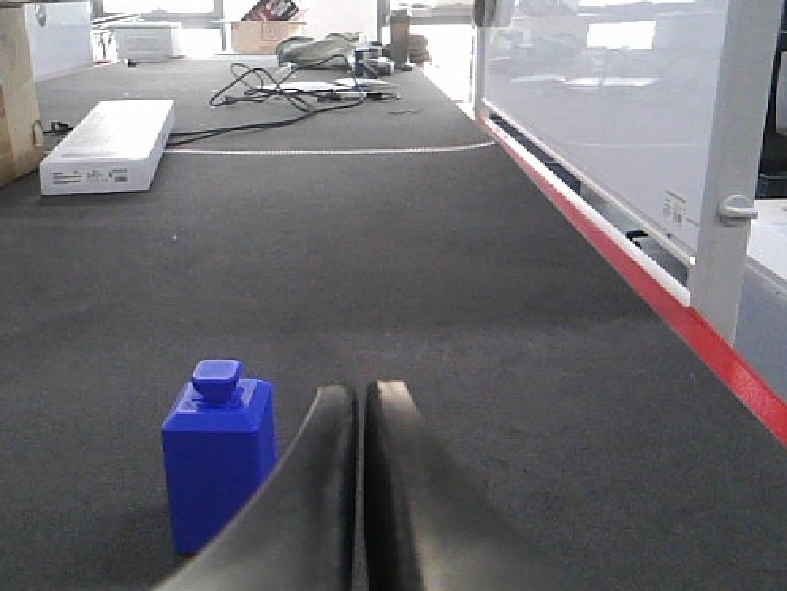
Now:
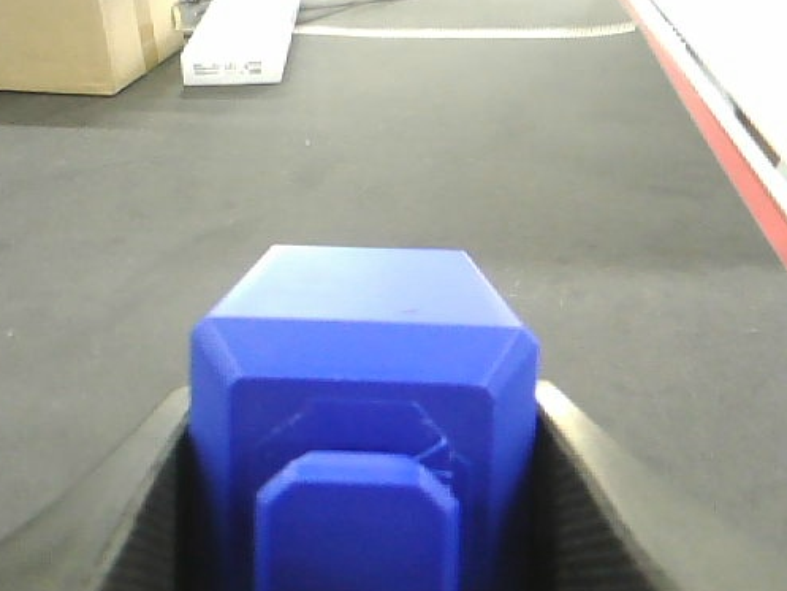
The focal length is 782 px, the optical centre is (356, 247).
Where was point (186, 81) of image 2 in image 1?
[44, 191]
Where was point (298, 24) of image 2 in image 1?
[169, 146]
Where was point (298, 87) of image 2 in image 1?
[167, 194]
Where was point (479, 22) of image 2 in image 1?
[349, 143]
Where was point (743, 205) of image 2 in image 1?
[612, 271]
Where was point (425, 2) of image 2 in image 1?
[296, 129]
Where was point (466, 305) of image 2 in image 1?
moved
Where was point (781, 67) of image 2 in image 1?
[630, 149]
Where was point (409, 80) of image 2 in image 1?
[281, 186]
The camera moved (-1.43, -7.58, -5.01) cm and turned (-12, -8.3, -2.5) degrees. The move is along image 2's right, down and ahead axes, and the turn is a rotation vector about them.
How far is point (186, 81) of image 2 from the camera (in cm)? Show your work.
Same point in image 1: (44, 191)
Lens distortion: small
Without the rotation = (44, 191) rotated by (12, 8.3, 2.5) degrees = (166, 16)
Parallax in y = 16 - 81 = -65 px
Pixels from centre = 16 - 247 = -231 px
Depth = (focal length · move down - pixels from centre · move ahead) / parallax = (782 · (-7.58) - (-231) · (-5.01)) / (-65) = (-5927.56 - 1157.31) / (-65) = -7084.87 / (-65) = 109.0 cm
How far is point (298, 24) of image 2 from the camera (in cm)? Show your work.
Same point in image 1: (169, 146)
Lens distortion: small
Without the rotation = (169, 146) rotated by (12, 8.3, 2.5) degrees = (288, -29)
Parallax in y = -29 - 24 = -53 px
Pixels from centre = -29 - 247 = -276 px
Depth = (focal length · move down - pixels from centre · move ahead) / parallax = (782 · (-7.58) - (-276) · (-5.01)) / (-53) = (-5927.56 - 1382.76) / (-53) = -7310.32 / (-53) = 137.9 cm
